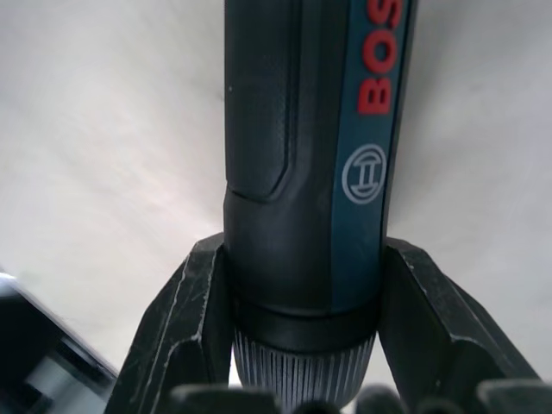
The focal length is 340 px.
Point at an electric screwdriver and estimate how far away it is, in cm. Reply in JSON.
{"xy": [315, 68], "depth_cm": 5.5}
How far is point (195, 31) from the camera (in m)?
0.085
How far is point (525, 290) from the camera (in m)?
0.097
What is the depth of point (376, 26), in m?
0.055
